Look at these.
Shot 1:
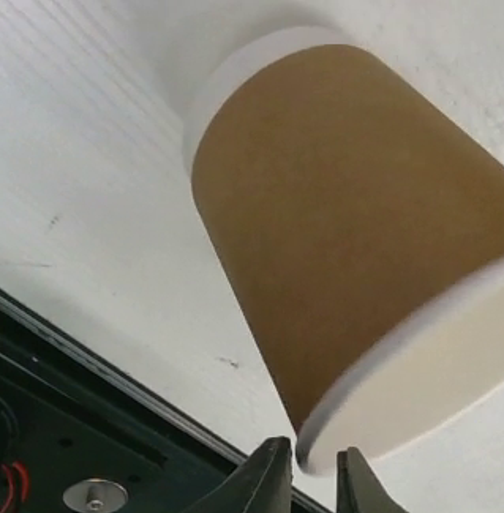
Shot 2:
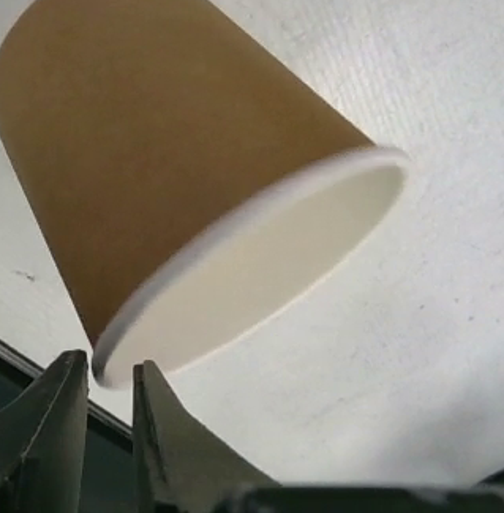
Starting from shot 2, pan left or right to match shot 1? Left.
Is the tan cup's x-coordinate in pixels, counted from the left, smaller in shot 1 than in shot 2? No.
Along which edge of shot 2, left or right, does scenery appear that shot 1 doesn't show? Right.
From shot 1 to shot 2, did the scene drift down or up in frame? Up.
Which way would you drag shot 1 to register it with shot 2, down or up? Up.
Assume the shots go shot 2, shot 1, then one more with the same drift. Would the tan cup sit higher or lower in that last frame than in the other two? Lower.
